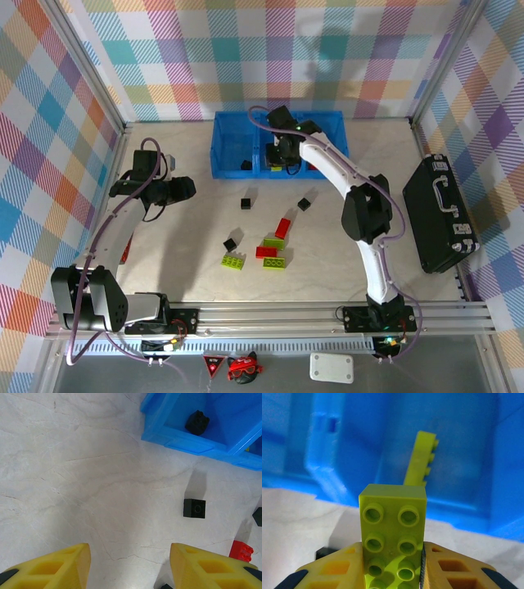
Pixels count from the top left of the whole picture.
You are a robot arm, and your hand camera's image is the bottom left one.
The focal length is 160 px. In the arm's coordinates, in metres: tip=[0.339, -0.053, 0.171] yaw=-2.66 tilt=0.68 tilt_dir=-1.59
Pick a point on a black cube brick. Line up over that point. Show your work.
Black cube brick: at (194, 507)
Going straight down, the gripper lands at: (91, 527)
Error right in the picture ≈ 0.166 m
Error up in the picture ≈ 0.030 m
Picture right, in the arm's axes = (cos(yaw), sin(yaw)) = (cos(-2.66), sin(-2.66)) = (-0.886, -0.463)
Picture up, in the arm's axes = (-sin(yaw), cos(yaw)) = (0.463, -0.886)
Move = error right × picture right + error up × picture up = 0.166 × (-0.886, -0.463) + 0.030 × (0.463, -0.886) = (-0.133, -0.103) m
New position = tip + move = (0.339, -0.053) + (-0.133, -0.103) = (0.206, -0.156) m
Length of the move = √((-0.133)² + (-0.103)²) = 0.168 m
Lined up to begin with (within 0.02 m)? 0.168 ≥ 0.02, so no
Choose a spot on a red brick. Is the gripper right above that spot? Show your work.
Red brick: at (241, 552)
Going straight down, the gripper lands at: (91, 527)
Error right in the picture ≈ 0.283 m
Error up in the picture ≈ -0.055 m
Picture right, in the arm's axes = (cos(yaw), sin(yaw)) = (cos(-2.66), sin(-2.66)) = (-0.886, -0.463)
Picture up, in the arm's axes = (-sin(yaw), cos(yaw)) = (0.463, -0.886)
Move = error right × picture right + error up × picture up = 0.283 × (-0.886, -0.463) + (-0.055) × (0.463, -0.886) = (-0.276, -0.082) m
New position = tip + move = (0.339, -0.053) + (-0.276, -0.082) = (0.063, -0.135) m
Length of the move = √((-0.276)² + (-0.082)²) = 0.288 m
Lined up (within 0.02 m)? 0.288 ≥ 0.02, so no
